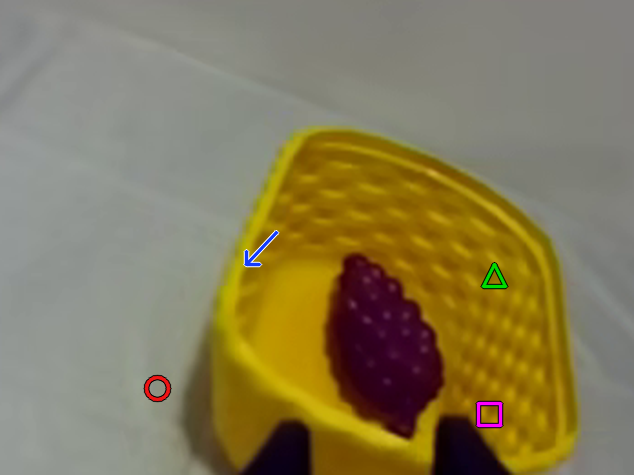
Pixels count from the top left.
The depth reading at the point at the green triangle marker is 41.9 centimetres.
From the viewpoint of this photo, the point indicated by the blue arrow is 29.5 centimetres away.
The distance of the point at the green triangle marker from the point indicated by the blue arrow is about 18.4 centimetres.
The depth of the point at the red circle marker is 35.7 centimetres.
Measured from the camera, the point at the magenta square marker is 36.4 centimetres away.
